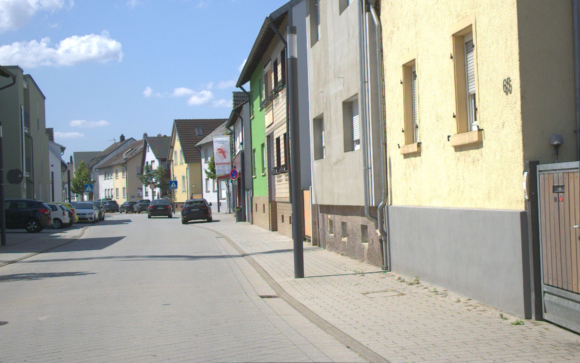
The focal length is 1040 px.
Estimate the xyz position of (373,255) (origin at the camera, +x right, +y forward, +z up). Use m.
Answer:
(1.71, 20.80, -1.55)

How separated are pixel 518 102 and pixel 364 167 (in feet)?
29.9

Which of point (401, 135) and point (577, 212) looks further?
point (401, 135)

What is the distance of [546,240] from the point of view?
36.4 ft

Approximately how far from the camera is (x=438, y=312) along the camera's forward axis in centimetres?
1254

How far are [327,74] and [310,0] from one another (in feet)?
26.5

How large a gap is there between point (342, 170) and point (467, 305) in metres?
10.8

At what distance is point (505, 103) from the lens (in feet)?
39.8

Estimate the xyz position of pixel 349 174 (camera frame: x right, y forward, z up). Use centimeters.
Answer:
(135, 2280, 6)

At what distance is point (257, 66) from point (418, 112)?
94.1 feet

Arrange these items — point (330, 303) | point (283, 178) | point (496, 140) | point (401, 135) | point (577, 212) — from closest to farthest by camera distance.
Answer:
point (577, 212)
point (496, 140)
point (330, 303)
point (401, 135)
point (283, 178)

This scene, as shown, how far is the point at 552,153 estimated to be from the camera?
37.2 ft

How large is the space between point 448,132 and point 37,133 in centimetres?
6019

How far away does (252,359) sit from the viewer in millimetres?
9590

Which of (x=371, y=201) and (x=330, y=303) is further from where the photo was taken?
(x=371, y=201)

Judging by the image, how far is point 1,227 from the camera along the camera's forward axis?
4330 cm

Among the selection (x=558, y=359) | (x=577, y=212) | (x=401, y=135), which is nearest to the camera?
(x=558, y=359)

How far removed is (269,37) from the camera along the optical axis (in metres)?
36.5

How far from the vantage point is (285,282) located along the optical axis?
59.9ft

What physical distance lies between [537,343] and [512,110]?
3049 mm

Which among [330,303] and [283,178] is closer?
[330,303]

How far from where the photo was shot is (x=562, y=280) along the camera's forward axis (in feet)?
35.0

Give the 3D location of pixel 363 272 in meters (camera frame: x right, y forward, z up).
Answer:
(1.39, 19.13, -1.73)
